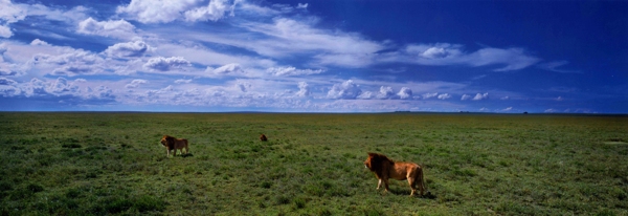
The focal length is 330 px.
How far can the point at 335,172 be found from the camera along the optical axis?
42.0ft

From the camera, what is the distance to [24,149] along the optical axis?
18.0 metres

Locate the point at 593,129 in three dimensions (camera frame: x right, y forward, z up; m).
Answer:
(38.18, 44.34, -2.93)

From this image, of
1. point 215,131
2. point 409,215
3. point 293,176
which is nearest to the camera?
point 409,215

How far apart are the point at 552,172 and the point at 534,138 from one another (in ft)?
63.1

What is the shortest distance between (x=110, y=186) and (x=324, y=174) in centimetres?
717

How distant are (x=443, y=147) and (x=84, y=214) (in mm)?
20561

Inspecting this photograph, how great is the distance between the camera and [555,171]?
1379cm

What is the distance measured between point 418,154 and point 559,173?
6641mm

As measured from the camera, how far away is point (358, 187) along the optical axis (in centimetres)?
1051

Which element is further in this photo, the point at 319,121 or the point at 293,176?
the point at 319,121

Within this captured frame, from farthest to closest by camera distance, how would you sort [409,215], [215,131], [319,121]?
[319,121] > [215,131] > [409,215]

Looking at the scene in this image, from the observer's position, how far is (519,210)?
27.4 feet

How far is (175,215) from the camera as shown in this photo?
7695mm

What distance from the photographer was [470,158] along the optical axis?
16.8 metres

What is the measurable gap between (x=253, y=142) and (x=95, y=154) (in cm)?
1030

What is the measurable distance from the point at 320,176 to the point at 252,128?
33.3 meters

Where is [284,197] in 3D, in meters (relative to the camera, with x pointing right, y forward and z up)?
(-0.83, 9.04, -2.49)

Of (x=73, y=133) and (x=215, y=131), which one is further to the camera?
(x=215, y=131)

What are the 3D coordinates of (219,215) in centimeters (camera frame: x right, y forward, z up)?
(-227, 779, -257)

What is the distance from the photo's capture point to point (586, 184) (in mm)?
11508

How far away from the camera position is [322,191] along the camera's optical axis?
9.82 m

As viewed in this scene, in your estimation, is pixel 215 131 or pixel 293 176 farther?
pixel 215 131
